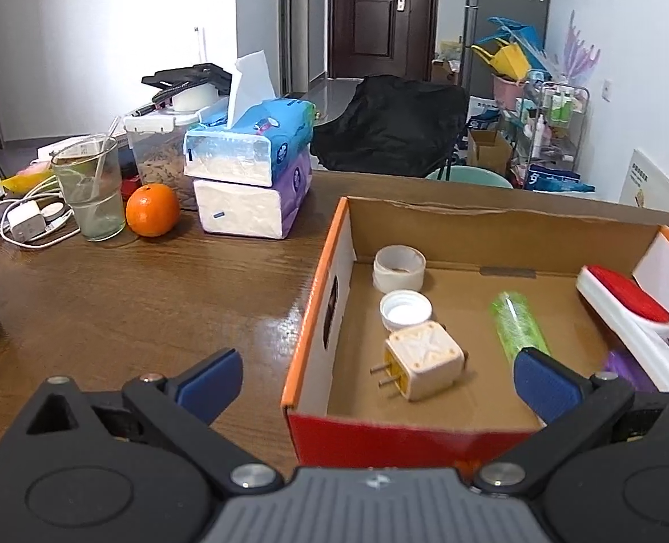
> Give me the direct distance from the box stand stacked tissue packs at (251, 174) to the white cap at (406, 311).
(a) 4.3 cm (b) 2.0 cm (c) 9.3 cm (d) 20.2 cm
(d) 20.2 cm
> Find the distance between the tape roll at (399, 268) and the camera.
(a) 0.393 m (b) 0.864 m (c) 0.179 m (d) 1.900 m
(a) 0.393 m
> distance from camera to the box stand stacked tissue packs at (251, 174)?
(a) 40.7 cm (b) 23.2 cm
(a) 40.7 cm
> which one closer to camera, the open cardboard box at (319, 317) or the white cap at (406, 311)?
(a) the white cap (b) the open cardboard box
(b) the open cardboard box
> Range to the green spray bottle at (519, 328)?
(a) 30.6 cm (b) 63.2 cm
(a) 30.6 cm
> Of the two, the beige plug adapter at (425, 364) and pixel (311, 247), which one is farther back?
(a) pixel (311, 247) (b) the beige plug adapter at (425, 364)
(a) pixel (311, 247)
